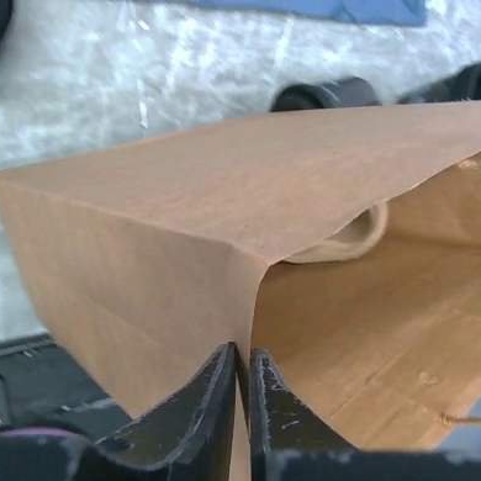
Question: Moving forward 2 inches along where it's aimed, does the hand stay short of the bag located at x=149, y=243?
Answer: no

Question: Looking down from my wrist, is the bag off to my left?
Answer: yes

